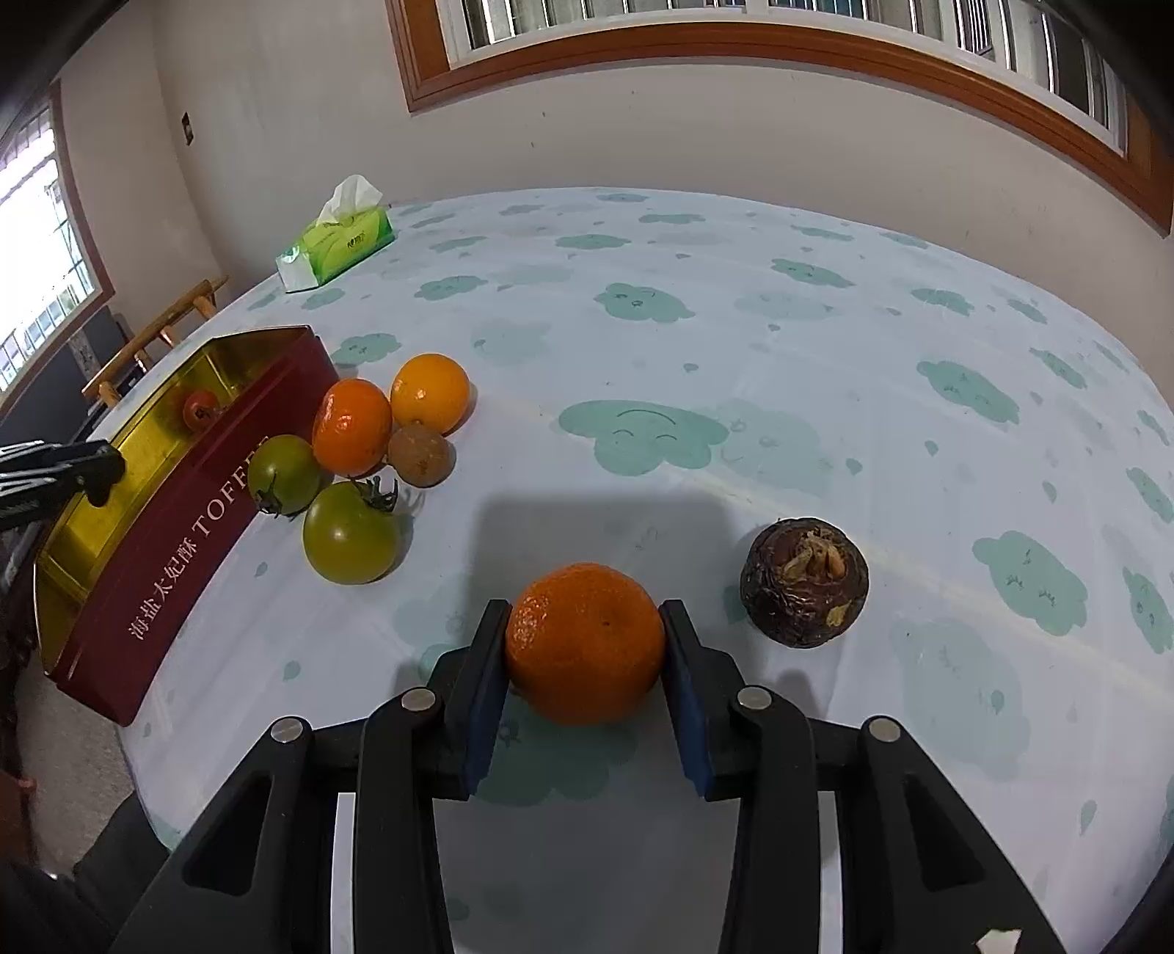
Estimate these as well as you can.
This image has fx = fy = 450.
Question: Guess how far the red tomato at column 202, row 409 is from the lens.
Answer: 23.1 cm

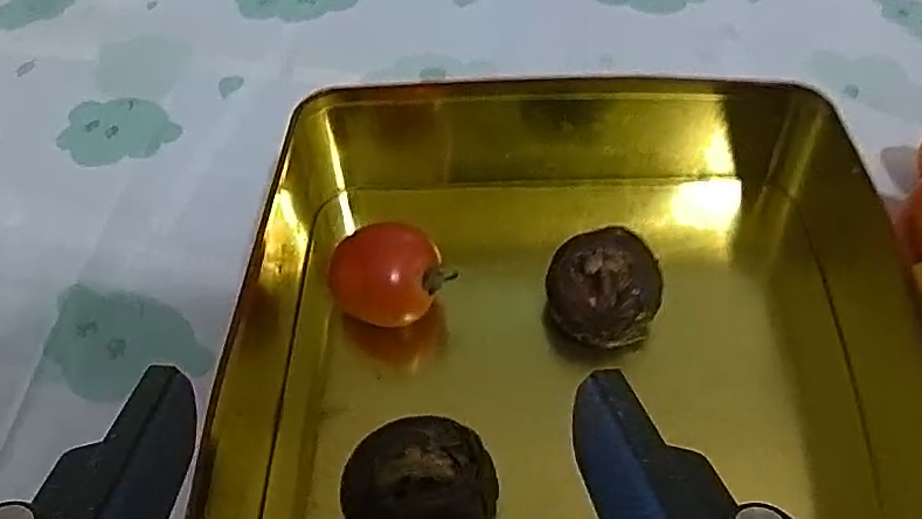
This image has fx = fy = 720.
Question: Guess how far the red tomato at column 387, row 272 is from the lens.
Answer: 20.4 cm

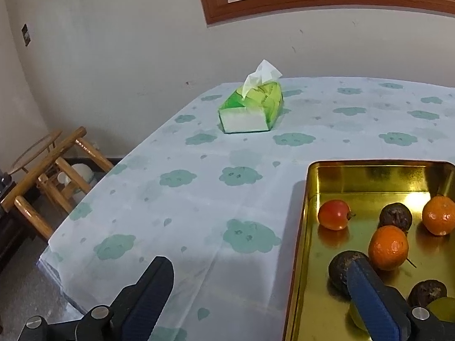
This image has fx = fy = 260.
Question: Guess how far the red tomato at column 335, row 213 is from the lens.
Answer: 24.3 cm

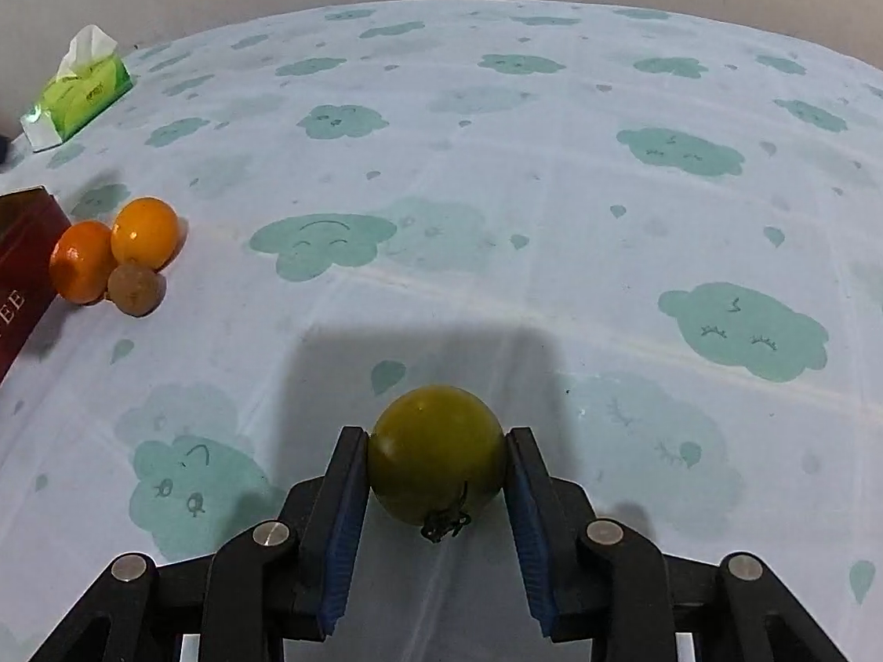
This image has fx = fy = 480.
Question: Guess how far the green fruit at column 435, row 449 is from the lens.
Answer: 9.9 cm

